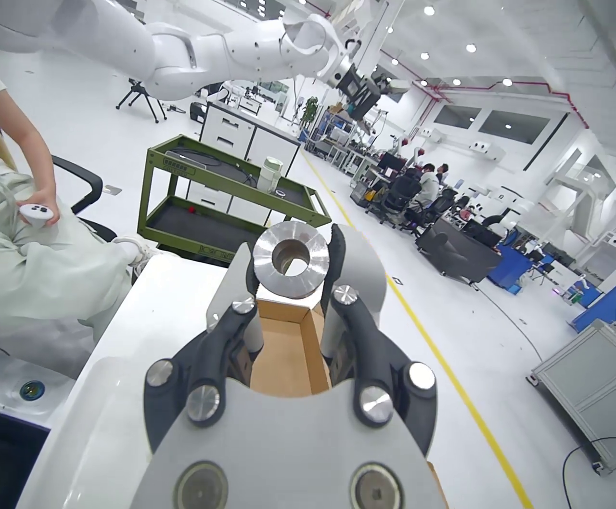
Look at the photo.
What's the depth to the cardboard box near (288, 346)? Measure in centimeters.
about 58.7 cm
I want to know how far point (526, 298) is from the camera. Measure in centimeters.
about 468.7 cm
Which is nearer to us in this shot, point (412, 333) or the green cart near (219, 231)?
the green cart near (219, 231)
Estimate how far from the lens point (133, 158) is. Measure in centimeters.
about 229.2 cm
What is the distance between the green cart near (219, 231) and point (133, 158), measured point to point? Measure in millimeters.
about 1856 mm
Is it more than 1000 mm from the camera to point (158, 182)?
yes
